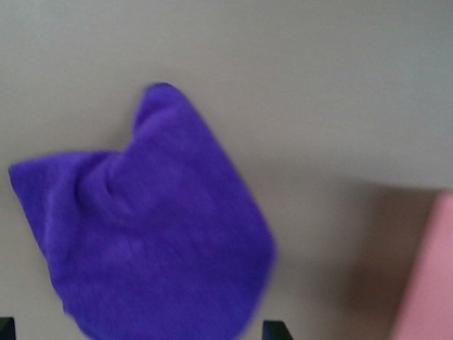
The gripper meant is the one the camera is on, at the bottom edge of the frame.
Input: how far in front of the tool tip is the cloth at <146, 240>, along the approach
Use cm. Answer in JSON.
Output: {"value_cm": 21.0}
